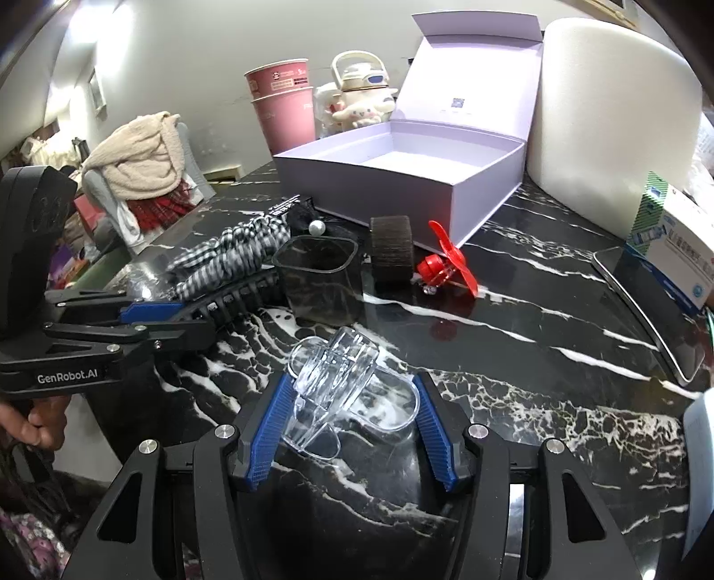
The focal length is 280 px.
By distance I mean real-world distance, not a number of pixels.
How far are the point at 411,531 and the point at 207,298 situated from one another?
0.174 metres

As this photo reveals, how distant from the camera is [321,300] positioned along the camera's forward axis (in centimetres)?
14.9

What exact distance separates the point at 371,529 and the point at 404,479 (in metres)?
0.027

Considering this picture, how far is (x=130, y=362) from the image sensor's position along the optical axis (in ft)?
0.315

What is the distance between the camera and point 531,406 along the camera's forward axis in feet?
0.358

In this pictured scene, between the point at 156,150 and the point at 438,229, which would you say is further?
the point at 156,150

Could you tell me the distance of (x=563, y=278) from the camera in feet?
0.540

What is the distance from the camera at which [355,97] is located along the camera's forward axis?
34.9 centimetres

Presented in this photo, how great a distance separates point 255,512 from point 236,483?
54mm

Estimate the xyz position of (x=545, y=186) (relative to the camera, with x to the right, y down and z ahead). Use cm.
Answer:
(24.5, -15.1, 26.3)

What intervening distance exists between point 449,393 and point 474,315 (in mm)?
55

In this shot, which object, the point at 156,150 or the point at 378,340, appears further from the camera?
the point at 156,150

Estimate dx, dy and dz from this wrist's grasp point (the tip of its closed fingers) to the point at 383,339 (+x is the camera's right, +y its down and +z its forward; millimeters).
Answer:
(16, -17, 24)

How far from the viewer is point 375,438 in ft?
0.373

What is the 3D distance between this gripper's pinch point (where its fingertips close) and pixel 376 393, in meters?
0.013

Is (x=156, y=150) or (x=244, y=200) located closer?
(x=244, y=200)

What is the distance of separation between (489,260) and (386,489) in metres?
0.170

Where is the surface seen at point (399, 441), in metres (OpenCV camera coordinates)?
(0.021, 0.061, 0.111)

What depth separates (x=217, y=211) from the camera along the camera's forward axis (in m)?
0.339

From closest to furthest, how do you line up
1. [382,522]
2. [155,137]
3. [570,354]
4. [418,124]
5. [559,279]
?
[382,522]
[570,354]
[559,279]
[418,124]
[155,137]

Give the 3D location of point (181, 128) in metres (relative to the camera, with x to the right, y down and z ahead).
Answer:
(-0.638, -0.657, 0.723)

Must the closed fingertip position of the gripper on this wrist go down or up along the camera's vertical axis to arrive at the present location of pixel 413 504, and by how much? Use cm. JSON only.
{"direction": "down", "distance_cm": 4.6}

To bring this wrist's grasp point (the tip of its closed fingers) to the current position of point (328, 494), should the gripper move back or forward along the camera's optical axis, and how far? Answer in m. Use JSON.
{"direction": "back", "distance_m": 0.032}

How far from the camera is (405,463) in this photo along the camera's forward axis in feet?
0.339

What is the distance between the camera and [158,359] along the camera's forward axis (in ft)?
0.522

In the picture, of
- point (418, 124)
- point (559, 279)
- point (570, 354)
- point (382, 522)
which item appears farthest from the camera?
point (418, 124)

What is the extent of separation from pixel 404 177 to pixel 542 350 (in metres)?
0.146
